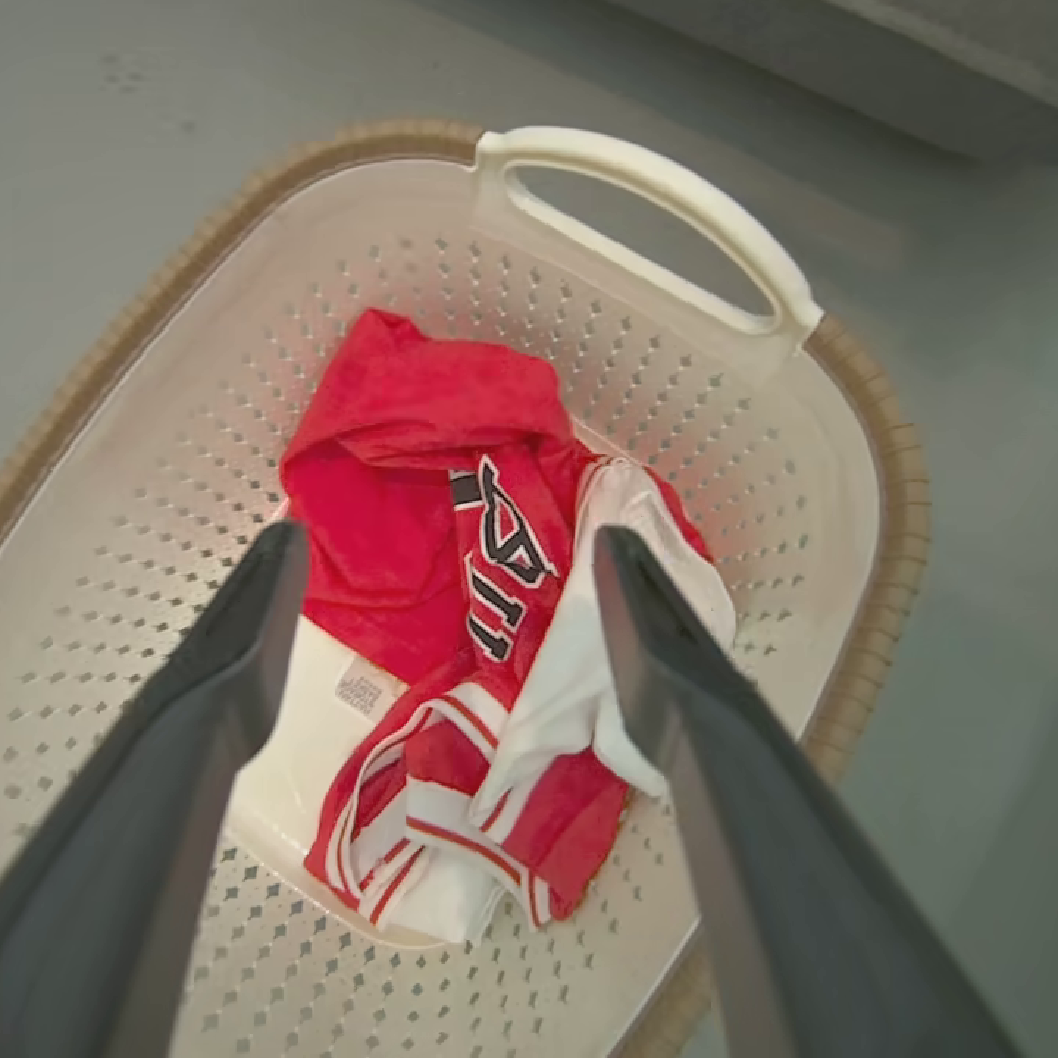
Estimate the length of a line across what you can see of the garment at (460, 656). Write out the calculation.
Real size ≈ 23.9 cm
Edges: (367, 917), (558, 384)
Size in the image = sqrt((558 - 367)^2 + (917 - 384)^2) = 566 px
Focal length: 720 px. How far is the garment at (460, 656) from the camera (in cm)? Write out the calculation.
Distance = focal length * real size / size in the image = 720 * 23.9 / 566 = 30.4 cm
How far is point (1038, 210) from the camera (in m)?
0.369
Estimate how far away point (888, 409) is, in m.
0.202
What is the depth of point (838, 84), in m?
0.311
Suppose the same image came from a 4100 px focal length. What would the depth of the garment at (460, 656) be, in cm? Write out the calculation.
Distance = focal length * real size / size in the image = 4100 * 23.9 / 566 = 173.1 cm
